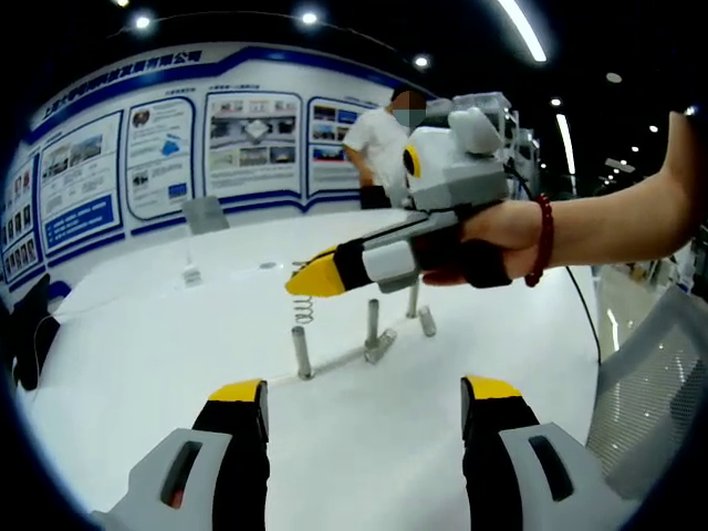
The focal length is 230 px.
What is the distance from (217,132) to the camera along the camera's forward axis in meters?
1.497

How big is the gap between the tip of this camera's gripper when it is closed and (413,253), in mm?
80

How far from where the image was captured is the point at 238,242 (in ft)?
2.257

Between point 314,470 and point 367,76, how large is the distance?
3205 mm

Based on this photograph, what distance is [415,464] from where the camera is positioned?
4.94 inches

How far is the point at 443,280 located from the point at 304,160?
7.614 feet

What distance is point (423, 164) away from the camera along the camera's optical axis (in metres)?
0.151

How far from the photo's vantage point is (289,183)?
2.121m

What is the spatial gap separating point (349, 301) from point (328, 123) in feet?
7.834

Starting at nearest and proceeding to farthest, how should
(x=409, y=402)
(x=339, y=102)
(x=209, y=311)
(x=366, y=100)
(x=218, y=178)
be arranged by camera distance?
(x=409, y=402)
(x=209, y=311)
(x=218, y=178)
(x=339, y=102)
(x=366, y=100)

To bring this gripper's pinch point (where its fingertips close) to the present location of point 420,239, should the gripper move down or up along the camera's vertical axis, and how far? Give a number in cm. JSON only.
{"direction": "up", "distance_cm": 7.9}

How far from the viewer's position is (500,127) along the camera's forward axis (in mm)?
1594

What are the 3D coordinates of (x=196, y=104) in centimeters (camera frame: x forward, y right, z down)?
(125.6, -140.9, -143.6)

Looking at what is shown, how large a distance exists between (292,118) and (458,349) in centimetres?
239.0

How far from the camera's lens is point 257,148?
179.4 centimetres

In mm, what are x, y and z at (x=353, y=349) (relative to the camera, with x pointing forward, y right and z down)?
(256, -7, 89)

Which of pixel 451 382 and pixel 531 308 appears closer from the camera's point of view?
pixel 451 382

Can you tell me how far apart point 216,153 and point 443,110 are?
2.406 metres

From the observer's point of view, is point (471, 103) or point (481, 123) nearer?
point (481, 123)

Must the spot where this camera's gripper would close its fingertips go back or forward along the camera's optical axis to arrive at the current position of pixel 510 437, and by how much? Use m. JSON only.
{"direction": "back", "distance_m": 0.064}

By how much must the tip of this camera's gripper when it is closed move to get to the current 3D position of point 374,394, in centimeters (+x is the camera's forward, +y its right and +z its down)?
(7.9, 1.0, 5.5)

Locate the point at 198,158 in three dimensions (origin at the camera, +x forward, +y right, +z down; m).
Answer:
(1.490, -1.381, -0.962)

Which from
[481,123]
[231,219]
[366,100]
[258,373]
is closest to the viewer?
[481,123]

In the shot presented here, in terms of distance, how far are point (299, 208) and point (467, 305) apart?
2.208 metres

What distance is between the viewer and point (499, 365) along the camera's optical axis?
216 millimetres

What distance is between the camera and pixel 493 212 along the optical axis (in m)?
0.141

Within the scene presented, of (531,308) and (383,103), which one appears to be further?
(383,103)
